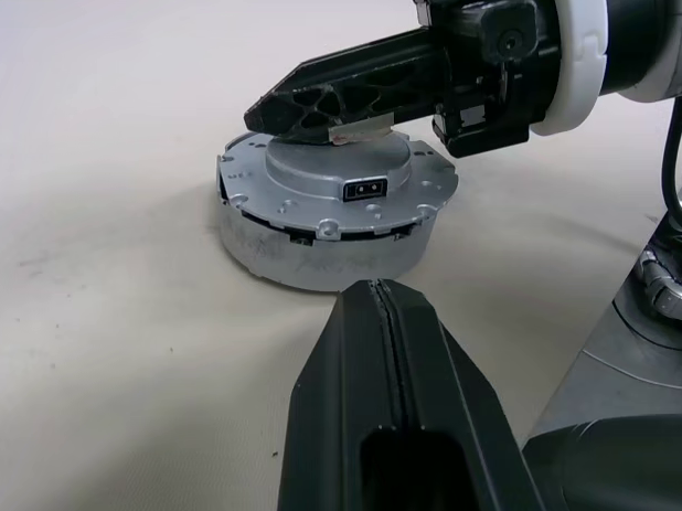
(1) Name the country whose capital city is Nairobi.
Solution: Nairobi is the capital of Kenya.
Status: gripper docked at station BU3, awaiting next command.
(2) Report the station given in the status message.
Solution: BU3
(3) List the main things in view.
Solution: round silver metal device, robot arm, black gripper fingers, pale surface
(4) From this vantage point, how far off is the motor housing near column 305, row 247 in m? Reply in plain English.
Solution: Roughly 0.143 meters from the viewpoint.
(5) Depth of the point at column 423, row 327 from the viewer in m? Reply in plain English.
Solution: That's 0.070 meters.
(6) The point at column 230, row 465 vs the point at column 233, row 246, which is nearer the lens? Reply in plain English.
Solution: The point at column 230, row 465 is closer to the camera.
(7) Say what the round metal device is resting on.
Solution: a pale, flat surface
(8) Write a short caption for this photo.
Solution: Robot grippers around a round metal device
